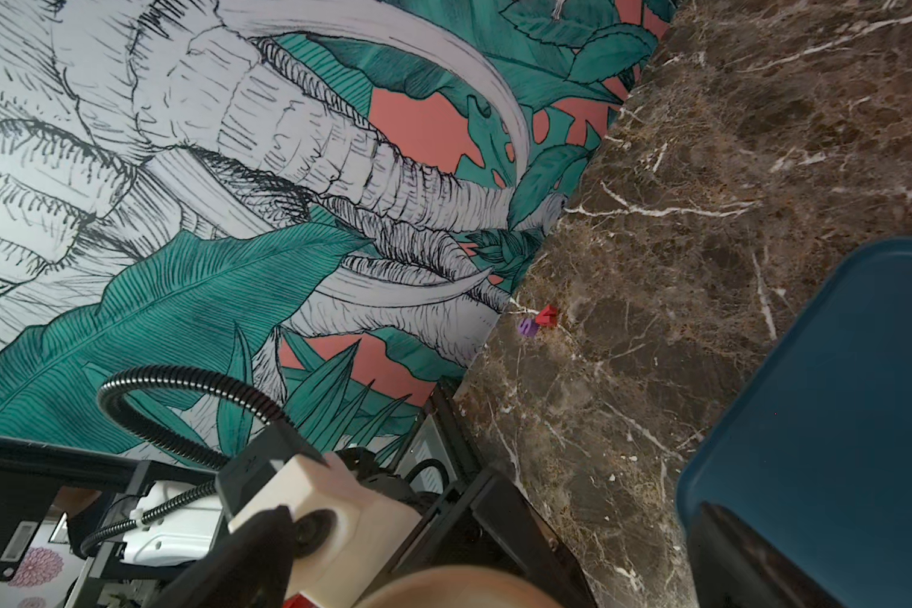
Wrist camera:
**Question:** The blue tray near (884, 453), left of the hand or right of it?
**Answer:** right

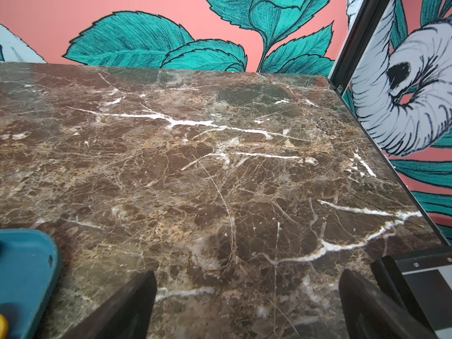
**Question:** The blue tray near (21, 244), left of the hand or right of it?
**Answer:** left

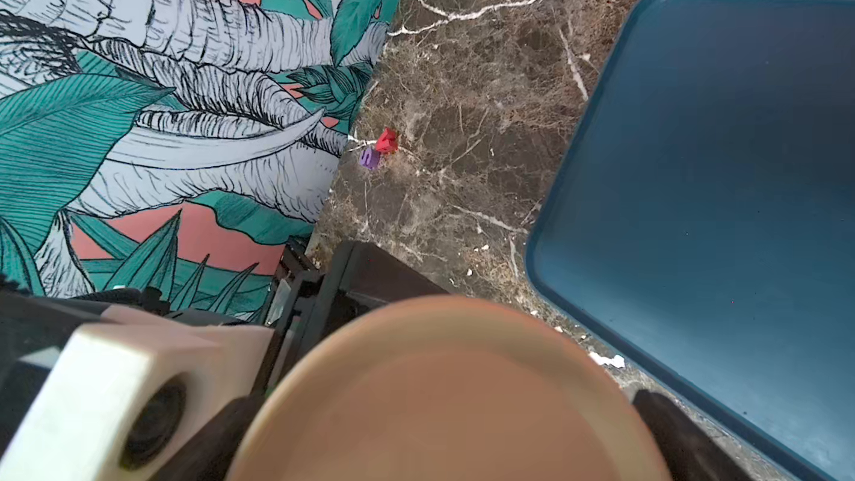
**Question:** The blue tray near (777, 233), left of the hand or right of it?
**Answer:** right

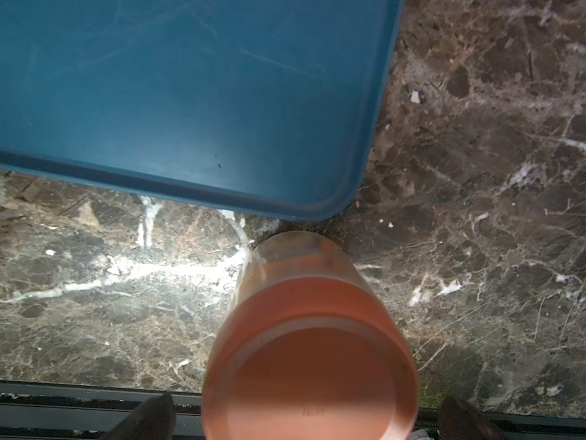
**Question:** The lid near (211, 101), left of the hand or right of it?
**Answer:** left

